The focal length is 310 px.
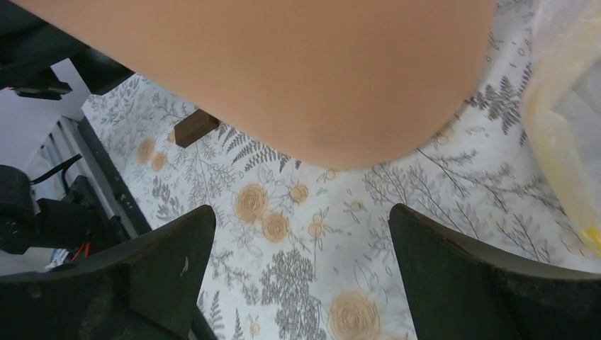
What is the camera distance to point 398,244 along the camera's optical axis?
136 millimetres

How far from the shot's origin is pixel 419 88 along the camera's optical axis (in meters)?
0.186

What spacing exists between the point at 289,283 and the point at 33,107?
2.049ft

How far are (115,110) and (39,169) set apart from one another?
23.0 cm

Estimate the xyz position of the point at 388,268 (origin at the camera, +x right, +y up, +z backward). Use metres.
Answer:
(0.064, -0.072, -0.233)

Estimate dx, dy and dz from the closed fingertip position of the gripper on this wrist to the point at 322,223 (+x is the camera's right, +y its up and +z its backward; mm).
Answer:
(18, -26, -120)

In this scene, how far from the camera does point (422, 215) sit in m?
0.124

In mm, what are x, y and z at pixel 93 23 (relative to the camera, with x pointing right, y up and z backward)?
(-78, 56, -113)

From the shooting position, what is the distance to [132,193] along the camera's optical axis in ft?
1.368

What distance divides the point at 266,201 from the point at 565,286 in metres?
0.269

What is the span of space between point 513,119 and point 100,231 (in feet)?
1.590

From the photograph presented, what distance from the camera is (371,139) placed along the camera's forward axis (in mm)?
213

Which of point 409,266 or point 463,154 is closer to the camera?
point 409,266

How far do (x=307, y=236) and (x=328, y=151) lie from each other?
0.087 meters

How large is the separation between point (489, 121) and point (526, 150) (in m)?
0.033

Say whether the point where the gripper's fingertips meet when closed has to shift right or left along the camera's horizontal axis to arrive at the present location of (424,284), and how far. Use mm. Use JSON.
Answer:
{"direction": "right", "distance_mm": 43}

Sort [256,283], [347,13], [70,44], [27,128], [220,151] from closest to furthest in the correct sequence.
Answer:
[347,13] < [70,44] < [256,283] < [220,151] < [27,128]

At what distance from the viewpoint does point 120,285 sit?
7.4cm

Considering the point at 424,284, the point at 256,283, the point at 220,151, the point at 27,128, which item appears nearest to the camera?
the point at 424,284

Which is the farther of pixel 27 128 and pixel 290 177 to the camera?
pixel 27 128

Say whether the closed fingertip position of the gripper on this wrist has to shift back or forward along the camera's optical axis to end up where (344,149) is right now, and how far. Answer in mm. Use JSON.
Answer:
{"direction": "forward", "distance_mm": 71}

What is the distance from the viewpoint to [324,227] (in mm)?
267

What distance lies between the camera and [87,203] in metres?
0.448

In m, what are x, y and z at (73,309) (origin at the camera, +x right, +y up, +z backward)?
(-0.045, -0.027, -0.059)

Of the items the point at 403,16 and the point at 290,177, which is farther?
the point at 290,177

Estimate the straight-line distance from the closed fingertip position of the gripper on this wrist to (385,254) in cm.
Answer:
11.7

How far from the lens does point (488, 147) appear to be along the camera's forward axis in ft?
0.732
